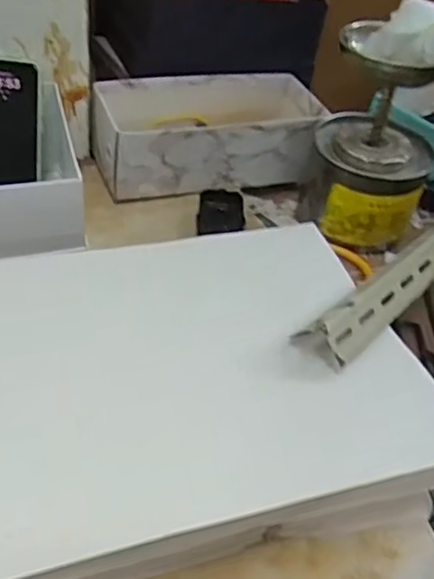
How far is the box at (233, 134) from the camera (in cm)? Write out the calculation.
Edge pixels: (91, 131), (329, 113)
Real size ≈ 29.6 cm
Apparent size = √((329 - 91)² + (131 - 113)²) = 239 px
Focal length ≈ 630 px
Distance = focal length × real size / apparent size = 630 × 29.6 / 239 = 78.0 cm
